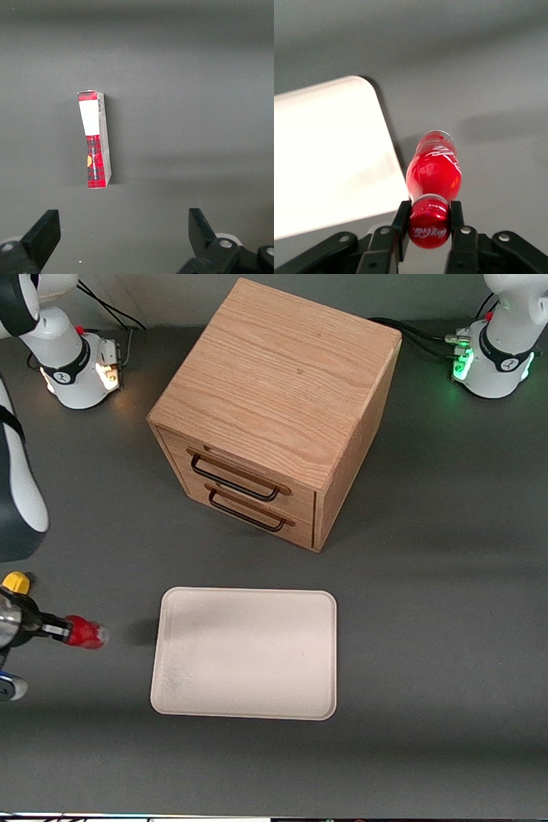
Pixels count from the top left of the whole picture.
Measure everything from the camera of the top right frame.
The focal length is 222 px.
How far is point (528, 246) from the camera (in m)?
0.10
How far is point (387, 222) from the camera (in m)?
0.46
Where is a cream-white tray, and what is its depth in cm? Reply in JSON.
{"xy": [318, 154], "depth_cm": 40.8}
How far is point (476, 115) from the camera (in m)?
0.41
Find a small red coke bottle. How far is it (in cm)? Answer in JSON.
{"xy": [434, 172], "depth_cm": 18.1}
